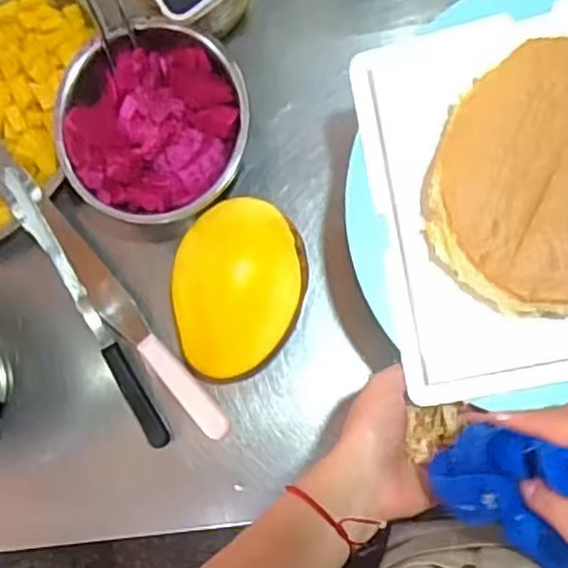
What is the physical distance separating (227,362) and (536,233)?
0.260 m

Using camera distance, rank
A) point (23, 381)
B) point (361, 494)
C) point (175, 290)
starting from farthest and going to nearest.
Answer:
point (23, 381)
point (175, 290)
point (361, 494)

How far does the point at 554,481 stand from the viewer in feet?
1.211

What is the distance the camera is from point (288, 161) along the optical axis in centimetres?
66.9

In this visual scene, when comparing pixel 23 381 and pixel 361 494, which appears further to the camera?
pixel 23 381

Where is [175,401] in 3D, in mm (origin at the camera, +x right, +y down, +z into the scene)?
(-97, 106, 625)

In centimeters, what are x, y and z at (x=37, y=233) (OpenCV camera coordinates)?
(-21.8, -4.1, 64.1)

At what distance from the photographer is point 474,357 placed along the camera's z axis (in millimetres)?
479

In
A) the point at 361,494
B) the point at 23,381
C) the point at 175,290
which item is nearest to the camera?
the point at 361,494

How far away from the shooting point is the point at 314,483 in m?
0.431

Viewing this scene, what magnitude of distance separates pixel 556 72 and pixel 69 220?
418 millimetres

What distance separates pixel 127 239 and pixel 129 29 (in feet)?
0.648

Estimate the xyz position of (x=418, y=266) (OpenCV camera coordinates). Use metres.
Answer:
(0.089, -0.008, 0.487)

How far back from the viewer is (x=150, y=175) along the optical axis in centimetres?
58.4

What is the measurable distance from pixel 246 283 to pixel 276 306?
1.20 inches

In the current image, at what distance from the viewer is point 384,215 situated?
49.8 cm

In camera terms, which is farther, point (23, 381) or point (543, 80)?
point (23, 381)

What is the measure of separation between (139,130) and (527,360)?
0.331m

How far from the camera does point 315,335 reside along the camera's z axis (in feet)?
2.059

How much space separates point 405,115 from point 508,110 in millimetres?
80

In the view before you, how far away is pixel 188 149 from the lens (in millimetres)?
591

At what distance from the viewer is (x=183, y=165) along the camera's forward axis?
0.586 m

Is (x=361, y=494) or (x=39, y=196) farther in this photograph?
(x=39, y=196)
